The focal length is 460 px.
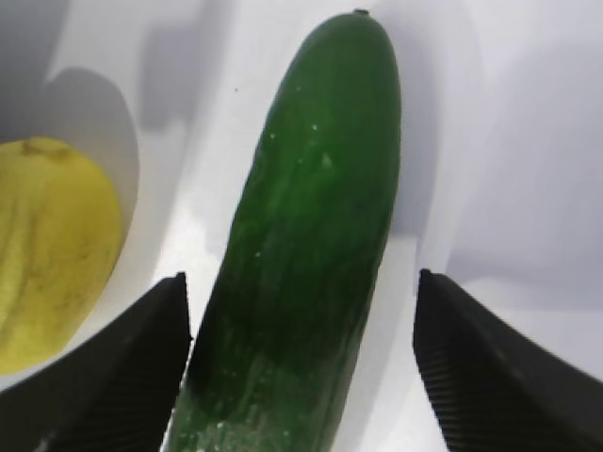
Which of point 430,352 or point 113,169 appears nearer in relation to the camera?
point 430,352

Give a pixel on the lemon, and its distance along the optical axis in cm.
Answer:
[51,250], 11.9 cm

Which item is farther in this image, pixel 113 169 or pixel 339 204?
pixel 113 169

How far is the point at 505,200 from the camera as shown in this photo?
129 mm

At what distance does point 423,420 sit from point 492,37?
11.0 cm

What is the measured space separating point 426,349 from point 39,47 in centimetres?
15.3

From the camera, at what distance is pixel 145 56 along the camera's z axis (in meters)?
0.147

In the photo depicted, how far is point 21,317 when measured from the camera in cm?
11.9

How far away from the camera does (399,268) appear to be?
13.5cm

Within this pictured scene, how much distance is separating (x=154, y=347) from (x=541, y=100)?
0.115m

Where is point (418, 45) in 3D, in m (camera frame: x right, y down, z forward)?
(0.032, -0.046, 0.131)

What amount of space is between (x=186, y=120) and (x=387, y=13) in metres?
0.068

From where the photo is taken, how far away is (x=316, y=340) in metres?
0.106

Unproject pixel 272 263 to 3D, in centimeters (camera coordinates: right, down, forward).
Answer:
(-0.7, 1.2, 10.5)

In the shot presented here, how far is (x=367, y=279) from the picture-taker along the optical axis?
4.42 inches

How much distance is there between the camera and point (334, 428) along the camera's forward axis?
117mm

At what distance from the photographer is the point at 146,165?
147mm
